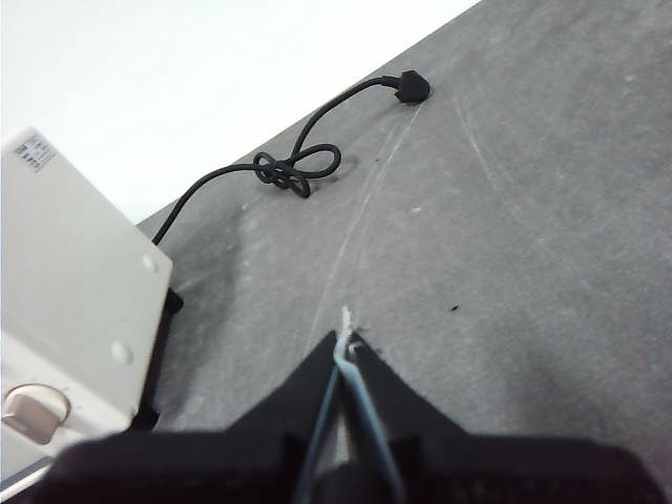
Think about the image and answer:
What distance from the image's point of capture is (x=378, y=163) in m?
0.48

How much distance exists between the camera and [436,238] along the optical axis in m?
0.34

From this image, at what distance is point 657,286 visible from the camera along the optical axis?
0.23 metres

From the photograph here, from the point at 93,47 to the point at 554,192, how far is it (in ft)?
2.03

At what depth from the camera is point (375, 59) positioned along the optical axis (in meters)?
0.70

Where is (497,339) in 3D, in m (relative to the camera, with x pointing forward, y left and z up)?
(0.251, -0.081, -0.047)

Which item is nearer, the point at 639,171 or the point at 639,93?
the point at 639,171

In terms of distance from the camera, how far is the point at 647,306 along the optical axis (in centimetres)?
22.1

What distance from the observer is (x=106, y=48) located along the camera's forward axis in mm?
639

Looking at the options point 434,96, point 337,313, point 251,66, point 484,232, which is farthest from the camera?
point 251,66

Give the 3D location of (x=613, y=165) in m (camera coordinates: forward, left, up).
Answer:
(0.299, -0.169, 0.054)

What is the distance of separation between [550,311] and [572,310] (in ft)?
0.04

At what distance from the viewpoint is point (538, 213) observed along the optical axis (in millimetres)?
303

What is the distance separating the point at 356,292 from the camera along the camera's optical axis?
0.34 metres

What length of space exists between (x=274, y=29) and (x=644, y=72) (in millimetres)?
473

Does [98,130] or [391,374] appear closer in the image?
[391,374]

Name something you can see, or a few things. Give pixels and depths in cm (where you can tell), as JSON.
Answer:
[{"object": "cord", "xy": [298, 172]}, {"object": "oven", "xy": [64, 305], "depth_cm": 31.8}]

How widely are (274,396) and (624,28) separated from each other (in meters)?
0.47
